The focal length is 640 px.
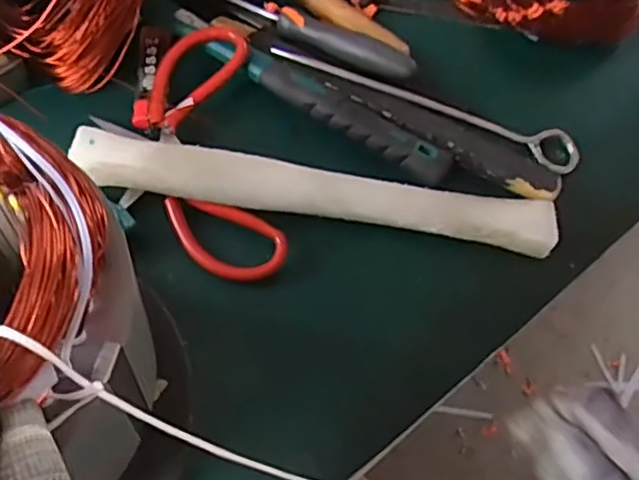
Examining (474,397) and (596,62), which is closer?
(596,62)

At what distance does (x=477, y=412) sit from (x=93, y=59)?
0.913 meters

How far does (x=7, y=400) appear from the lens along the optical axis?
0.563 ft

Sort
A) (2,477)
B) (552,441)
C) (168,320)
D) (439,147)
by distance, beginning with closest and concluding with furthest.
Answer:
1. (2,477)
2. (552,441)
3. (168,320)
4. (439,147)

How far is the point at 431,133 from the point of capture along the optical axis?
1.429 feet

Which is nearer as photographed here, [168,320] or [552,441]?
[552,441]

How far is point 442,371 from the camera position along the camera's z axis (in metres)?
0.381

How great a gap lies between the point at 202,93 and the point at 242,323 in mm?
155

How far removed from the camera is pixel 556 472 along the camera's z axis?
314mm

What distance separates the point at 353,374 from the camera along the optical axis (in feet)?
1.246

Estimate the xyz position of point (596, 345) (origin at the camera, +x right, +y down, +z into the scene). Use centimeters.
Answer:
(50.2, 19.3, 119.1)

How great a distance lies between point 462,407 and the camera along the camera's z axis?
3.637 ft

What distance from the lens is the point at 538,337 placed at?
1.170 meters

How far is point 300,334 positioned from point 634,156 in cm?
30.6

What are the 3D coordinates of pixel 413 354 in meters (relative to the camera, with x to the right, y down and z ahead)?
(0.056, 0.069, 0.385)

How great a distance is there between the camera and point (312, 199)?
1.275 feet

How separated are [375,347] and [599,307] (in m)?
0.922

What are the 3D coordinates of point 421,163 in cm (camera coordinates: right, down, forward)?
(6.6, -4.9, 41.9)

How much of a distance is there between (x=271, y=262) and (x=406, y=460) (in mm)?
763

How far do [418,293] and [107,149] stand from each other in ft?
0.682

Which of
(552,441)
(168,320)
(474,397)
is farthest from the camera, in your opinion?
(474,397)

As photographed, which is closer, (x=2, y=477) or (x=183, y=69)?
(x=2, y=477)

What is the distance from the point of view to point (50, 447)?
0.561 feet
